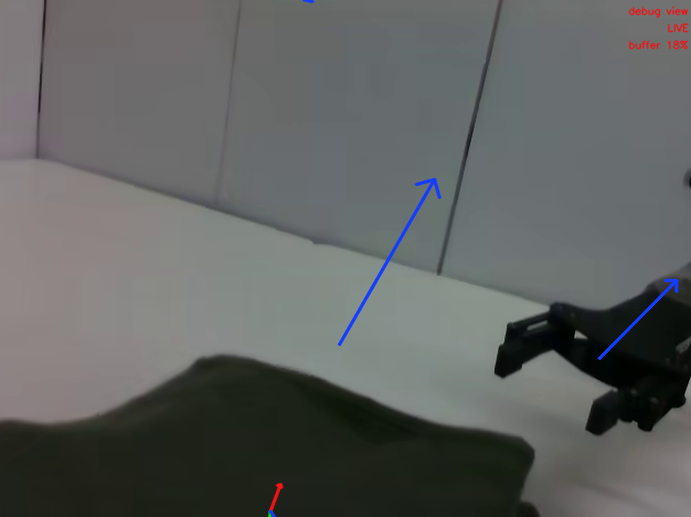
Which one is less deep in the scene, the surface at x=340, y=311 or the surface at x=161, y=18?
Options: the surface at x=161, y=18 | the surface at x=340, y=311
the surface at x=340, y=311

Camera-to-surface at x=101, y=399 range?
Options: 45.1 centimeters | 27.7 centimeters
45.1 centimeters

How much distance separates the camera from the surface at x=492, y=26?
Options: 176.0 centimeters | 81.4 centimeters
81.4 centimeters

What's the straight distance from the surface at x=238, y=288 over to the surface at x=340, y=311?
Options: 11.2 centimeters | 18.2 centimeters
11.2 centimeters

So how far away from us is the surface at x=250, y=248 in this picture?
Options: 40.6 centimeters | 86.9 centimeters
86.9 centimeters

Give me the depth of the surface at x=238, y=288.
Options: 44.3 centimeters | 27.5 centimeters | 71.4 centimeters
71.4 centimeters

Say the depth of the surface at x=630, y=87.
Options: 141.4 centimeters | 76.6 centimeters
76.6 centimeters

